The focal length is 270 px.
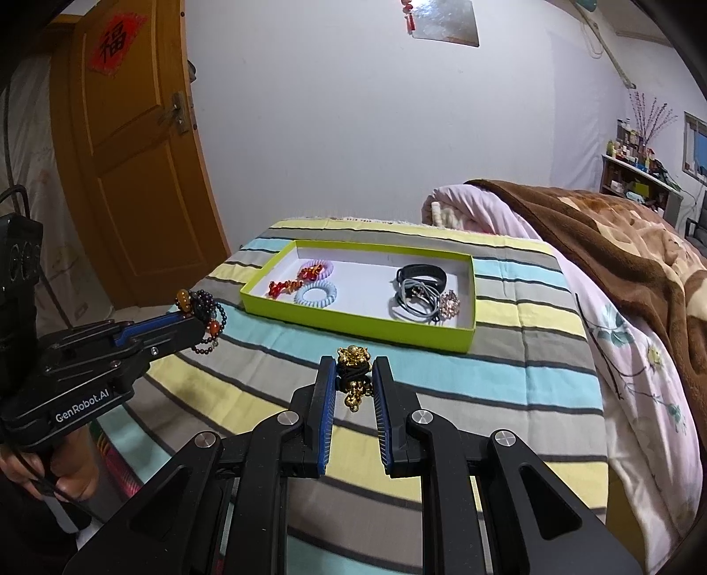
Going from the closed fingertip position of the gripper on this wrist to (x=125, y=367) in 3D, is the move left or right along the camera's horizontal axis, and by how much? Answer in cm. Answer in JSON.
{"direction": "left", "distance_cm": 11.1}

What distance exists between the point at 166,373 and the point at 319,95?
1.31 meters

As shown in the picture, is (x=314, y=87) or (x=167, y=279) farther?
(x=167, y=279)

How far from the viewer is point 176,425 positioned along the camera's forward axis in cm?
21.2

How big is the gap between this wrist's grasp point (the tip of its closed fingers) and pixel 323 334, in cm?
18.0

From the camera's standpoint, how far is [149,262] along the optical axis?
1.13m

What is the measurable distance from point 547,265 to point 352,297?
0.33 metres

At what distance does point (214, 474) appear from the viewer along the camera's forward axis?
5.7 centimetres

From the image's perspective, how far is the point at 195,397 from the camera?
242 mm

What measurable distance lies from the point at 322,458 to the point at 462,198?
75.8 centimetres

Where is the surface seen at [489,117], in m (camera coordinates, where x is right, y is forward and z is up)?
(0.776, 1.135, 1.006)

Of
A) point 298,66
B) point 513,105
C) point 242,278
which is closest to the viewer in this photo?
point 242,278

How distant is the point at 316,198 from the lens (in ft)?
4.48

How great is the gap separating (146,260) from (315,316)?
1.34m

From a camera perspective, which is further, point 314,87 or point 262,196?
point 262,196

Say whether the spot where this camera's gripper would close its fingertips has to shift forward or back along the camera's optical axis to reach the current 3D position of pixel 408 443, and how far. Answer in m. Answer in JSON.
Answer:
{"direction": "back", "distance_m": 0.057}

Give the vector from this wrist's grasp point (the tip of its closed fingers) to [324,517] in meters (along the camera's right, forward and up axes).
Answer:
(-0.021, 0.019, -0.124)

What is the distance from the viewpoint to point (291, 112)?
1.07m

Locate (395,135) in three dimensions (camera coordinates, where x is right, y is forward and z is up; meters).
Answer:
(0.222, 1.196, 0.817)

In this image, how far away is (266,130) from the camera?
111.2 cm

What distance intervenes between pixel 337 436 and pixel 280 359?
11.0 cm

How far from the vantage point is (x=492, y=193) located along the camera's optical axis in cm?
64.4

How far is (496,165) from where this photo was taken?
51.81 inches

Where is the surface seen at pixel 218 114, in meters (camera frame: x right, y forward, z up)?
(-0.669, 1.015, 0.913)

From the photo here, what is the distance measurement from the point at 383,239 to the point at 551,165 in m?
1.73

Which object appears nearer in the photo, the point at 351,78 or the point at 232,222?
the point at 351,78

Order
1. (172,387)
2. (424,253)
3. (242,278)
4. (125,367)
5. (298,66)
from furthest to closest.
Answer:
(298,66) → (242,278) → (424,253) → (172,387) → (125,367)
